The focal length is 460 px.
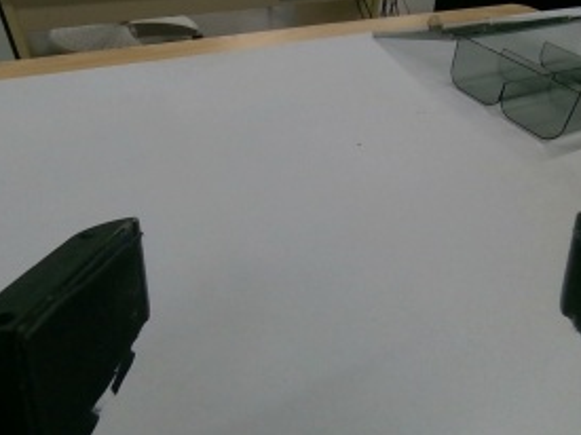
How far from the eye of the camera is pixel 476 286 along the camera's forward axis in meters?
0.22

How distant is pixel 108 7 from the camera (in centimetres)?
130.0

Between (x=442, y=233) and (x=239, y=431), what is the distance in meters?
0.15

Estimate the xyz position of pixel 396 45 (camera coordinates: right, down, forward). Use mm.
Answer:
(112, -183, 477)

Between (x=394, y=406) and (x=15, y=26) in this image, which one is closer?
(x=394, y=406)

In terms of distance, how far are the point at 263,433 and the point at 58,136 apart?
0.24 metres

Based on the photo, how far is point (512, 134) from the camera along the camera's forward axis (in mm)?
342

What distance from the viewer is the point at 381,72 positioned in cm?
41.9

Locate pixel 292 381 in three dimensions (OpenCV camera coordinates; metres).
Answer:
(0.001, 0.065, 0.182)

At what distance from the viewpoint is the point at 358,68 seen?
0.42 m

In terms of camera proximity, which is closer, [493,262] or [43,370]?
[43,370]

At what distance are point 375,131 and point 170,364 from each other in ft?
0.73

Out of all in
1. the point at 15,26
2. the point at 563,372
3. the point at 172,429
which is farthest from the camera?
the point at 15,26

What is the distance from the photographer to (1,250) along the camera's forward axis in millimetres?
229

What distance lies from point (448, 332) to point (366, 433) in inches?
2.43

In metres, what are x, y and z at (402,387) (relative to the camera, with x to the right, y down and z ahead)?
(0.045, 0.067, 0.182)

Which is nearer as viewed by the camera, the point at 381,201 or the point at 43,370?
the point at 43,370

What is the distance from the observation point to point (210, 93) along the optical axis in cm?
36.9

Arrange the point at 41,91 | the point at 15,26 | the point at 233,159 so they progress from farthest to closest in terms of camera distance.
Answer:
the point at 15,26
the point at 41,91
the point at 233,159

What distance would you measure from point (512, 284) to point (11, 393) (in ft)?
0.73

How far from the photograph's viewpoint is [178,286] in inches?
8.54

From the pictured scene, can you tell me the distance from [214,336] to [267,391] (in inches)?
1.33

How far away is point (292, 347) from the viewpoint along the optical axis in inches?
7.63
